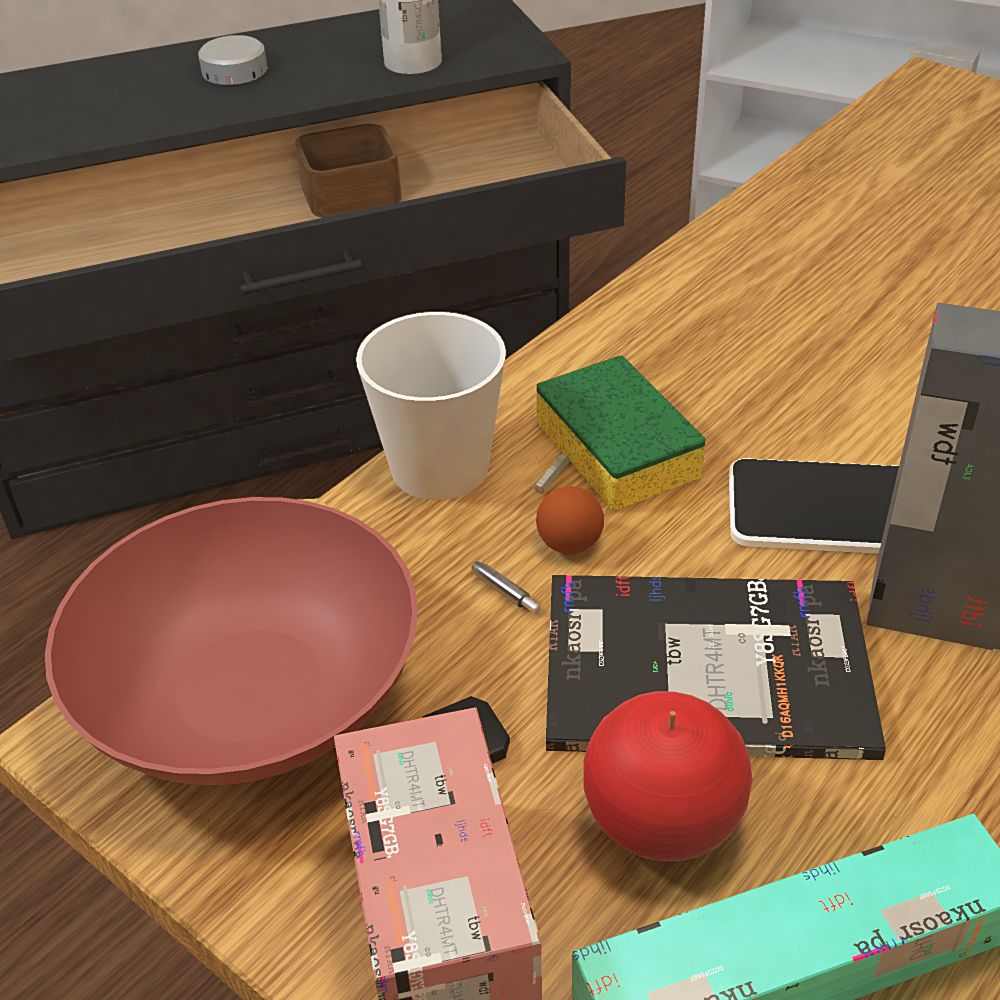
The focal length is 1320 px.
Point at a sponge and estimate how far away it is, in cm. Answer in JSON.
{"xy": [620, 431], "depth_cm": 81.0}
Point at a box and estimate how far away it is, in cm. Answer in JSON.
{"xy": [437, 863], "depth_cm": 54.4}
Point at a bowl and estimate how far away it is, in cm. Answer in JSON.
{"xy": [232, 639], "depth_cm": 73.2}
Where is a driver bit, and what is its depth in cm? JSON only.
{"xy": [551, 473], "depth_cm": 82.2}
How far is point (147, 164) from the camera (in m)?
1.652
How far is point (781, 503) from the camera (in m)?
0.794
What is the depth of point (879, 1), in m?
1.908
